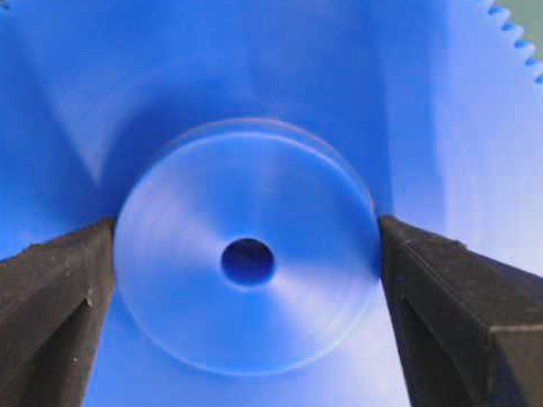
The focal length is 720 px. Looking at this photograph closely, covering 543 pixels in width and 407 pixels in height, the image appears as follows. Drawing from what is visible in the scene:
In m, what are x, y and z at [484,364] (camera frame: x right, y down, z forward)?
(0.029, 0.022, 0.099)

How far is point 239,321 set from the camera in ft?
0.543

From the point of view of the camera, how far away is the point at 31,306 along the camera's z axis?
11.3 cm

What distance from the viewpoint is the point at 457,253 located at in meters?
0.131

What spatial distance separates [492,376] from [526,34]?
0.417 ft

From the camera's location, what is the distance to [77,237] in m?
0.144

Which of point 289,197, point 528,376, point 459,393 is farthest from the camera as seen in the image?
point 289,197

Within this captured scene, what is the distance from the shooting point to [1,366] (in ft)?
0.339

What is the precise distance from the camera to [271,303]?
0.164 meters

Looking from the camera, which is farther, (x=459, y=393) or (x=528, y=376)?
(x=459, y=393)

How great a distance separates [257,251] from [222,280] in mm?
13

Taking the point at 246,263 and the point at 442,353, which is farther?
the point at 246,263

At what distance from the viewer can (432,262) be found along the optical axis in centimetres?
12.7

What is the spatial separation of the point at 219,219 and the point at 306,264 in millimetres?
22

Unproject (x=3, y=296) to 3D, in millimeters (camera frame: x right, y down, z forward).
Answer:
(-41, 14, 110)

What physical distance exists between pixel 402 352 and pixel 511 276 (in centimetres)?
3.3

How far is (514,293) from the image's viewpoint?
0.361 ft

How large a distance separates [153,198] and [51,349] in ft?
0.125

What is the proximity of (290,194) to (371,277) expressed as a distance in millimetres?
26

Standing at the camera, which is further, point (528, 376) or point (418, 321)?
point (418, 321)

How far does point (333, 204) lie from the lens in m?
0.156

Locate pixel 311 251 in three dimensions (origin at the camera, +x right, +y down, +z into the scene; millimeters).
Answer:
(9, 11, 159)

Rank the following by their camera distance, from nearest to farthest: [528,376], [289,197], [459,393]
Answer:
[528,376], [459,393], [289,197]
